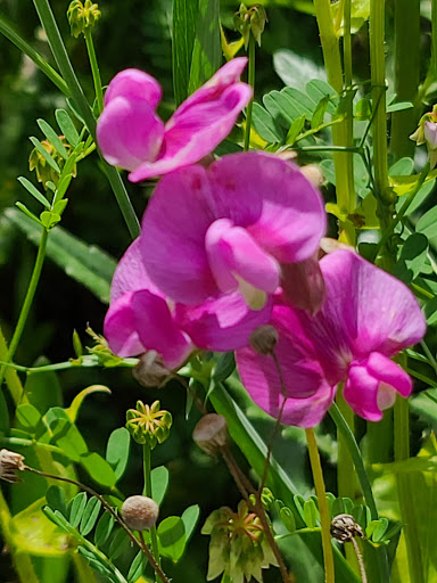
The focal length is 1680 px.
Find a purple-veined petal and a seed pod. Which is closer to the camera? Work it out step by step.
Purple-veined petal: at (180, 236), depth ≈ 23.0 cm
Seed pod: at (140, 512), depth ≈ 26.5 cm
Depths: 23.0 < 26.5
Closer to the camera: purple-veined petal
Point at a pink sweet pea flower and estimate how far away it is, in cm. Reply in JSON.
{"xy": [337, 346], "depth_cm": 25.0}
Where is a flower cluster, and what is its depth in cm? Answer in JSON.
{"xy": [247, 261], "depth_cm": 22.4}
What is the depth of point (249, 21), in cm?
29.9
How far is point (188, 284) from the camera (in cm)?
23.1
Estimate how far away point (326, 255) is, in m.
0.25
